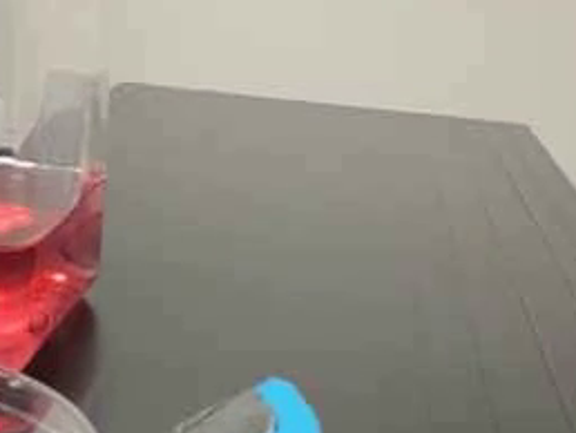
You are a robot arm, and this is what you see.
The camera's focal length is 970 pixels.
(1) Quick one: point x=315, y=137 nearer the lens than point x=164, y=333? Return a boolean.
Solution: false
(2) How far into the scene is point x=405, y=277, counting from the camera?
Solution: 307 millimeters
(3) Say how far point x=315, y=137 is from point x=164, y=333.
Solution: 223 millimeters
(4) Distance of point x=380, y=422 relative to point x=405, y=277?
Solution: 94 millimeters
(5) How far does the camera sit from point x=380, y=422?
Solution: 219 millimeters
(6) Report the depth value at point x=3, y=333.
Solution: 202 millimeters
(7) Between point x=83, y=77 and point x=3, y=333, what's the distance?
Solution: 63 millimeters
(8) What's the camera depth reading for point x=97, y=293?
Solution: 261 millimeters
